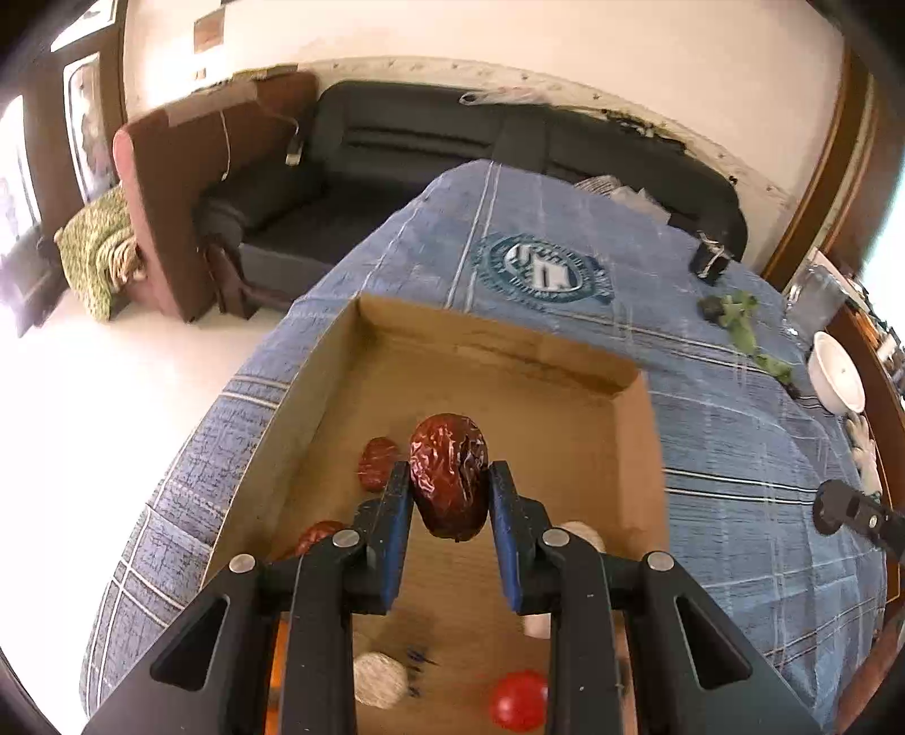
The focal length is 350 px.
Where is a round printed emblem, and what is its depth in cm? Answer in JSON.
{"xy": [543, 270], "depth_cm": 33.7}
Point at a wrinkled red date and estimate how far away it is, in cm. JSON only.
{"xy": [450, 475], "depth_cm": 10.4}
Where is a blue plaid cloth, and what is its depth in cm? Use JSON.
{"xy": [736, 453], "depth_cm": 22.4}
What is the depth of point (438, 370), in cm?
23.2
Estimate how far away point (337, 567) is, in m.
0.07
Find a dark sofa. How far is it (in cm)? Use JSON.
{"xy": [453, 136], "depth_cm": 104.7}
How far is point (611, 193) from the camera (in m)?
0.78
